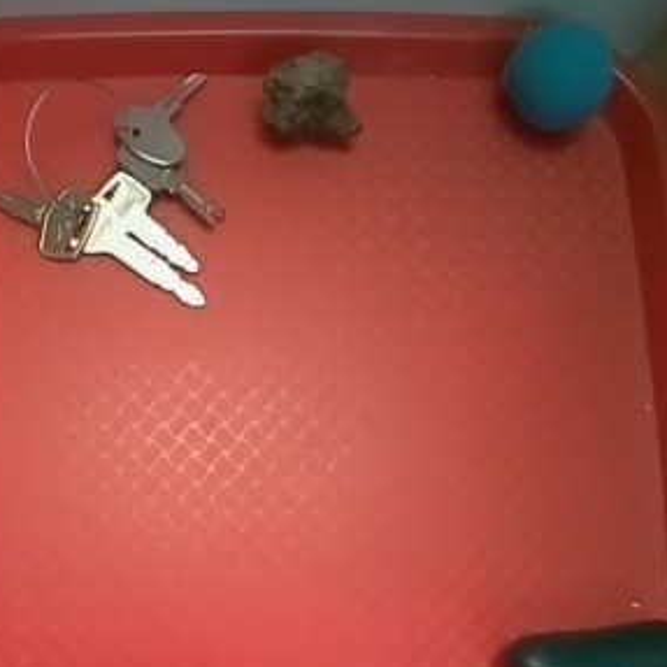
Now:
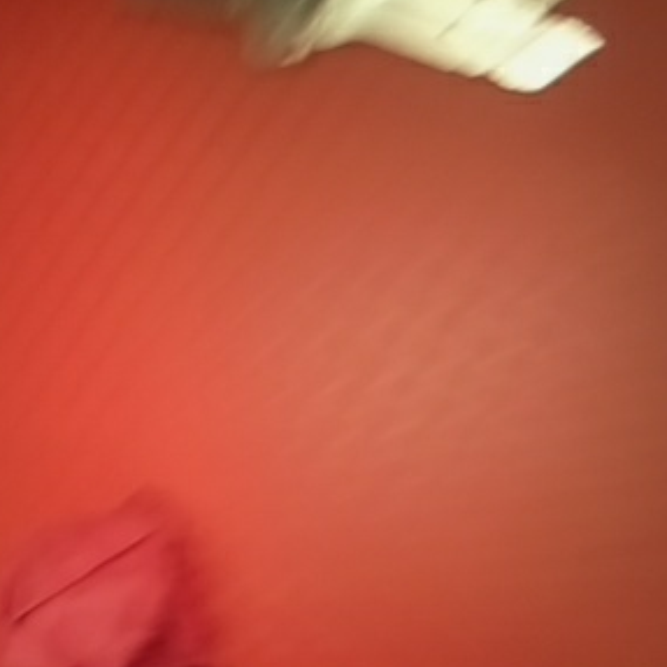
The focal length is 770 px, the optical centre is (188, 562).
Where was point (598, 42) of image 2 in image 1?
[242, 286]
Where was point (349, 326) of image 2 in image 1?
[73, 424]
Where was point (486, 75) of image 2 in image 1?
[172, 291]
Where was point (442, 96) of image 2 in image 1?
[149, 299]
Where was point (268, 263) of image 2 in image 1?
[31, 376]
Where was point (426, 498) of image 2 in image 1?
[101, 532]
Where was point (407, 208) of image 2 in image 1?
[118, 361]
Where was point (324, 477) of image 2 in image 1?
[44, 511]
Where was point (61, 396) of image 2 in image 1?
out of view
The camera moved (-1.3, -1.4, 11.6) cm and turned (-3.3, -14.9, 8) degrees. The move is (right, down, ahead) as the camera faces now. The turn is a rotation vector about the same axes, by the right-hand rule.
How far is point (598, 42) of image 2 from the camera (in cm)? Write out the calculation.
In image 1: (242, 286)
Lens distortion: too large to triangulate
Depth: about 16.1 cm
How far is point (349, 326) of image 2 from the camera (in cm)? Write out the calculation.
In image 1: (73, 424)
Lens distortion: small
Without the rotation = (73, 424) rotated by (3.3, 14.9, -8) degrees = (252, 382)
Disparity in x = 252 - 349 = -97 px
Pixels from centre = 252 - 188 = 64 px
Depth = (focal length * move right - pixels from centre * move ahead) / disparity = (770 * (-1.3) - 64 * 11.6) / (-97) = (-1001 - 742.4) / (-97) = -1743.4 / (-97) = 18.0 cm
